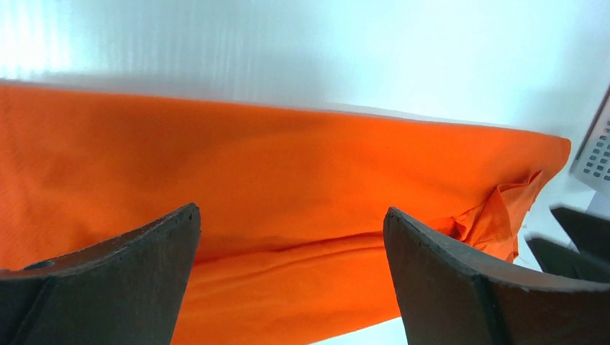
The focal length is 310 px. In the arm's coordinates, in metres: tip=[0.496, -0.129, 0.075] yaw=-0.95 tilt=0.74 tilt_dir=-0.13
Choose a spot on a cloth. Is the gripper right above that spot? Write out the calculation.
Cloth: at (293, 176)
Going straight down, the gripper lands at: (246, 173)
Error right in the image ≈ 0.033 m
Error up in the image ≈ -0.009 m
Image right, in the arm's axes = (cos(yaw), sin(yaw)) = (cos(-0.95), sin(-0.95)) = (0.582, -0.813)
Image up, in the arm's axes = (-sin(yaw), cos(yaw)) = (0.813, 0.582)
Move = error right · image right + error up · image up = 0.033 · (0.582, -0.813) + (-0.009) · (0.813, 0.582) = (0.012, -0.032) m
Target = tip + move = (0.496, -0.129) + (0.012, -0.032) = (0.508, -0.161) m
Distance to move = √(0.012² + (-0.032)²) = 0.034 m
Lined up (within 0.02 m)? 0.034 ≥ 0.02, so no
